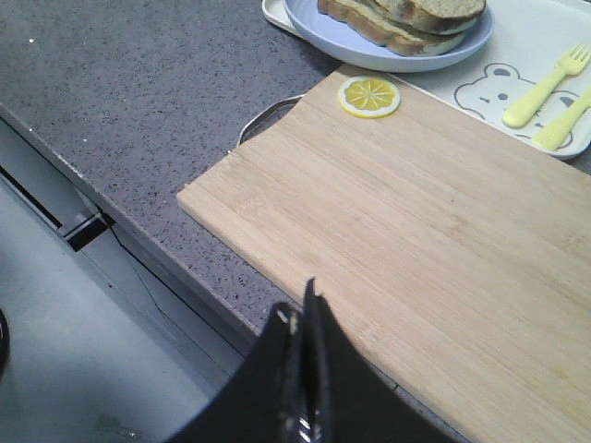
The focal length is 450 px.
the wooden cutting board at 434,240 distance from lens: 34.0 centimetres
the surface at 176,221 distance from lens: 36.9 centimetres
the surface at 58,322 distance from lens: 117.9 centimetres
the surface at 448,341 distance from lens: 29.5 centimetres
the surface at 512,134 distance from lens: 42.2 centimetres
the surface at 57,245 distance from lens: 130.6 centimetres
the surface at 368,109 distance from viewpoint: 41.8 centimetres
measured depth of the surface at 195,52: 49.9 centimetres
